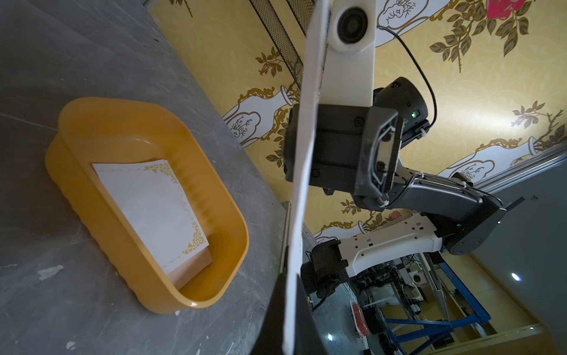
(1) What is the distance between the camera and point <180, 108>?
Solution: It's 43.8cm away.
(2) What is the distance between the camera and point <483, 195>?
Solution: It's 32.7cm away.
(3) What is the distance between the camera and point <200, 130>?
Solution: It's 46.6cm away.
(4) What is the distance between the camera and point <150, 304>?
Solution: It's 20.2cm away.
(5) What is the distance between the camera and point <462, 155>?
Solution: It's 65.5cm away.
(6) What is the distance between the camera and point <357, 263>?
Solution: It's 39.9cm away.
